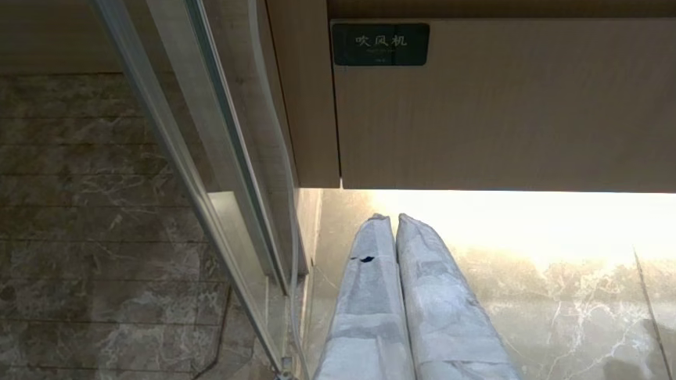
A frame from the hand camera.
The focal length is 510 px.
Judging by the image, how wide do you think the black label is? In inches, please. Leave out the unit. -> 1.7
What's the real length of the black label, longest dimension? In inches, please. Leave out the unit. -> 3.8
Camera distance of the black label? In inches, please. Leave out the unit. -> 19.8
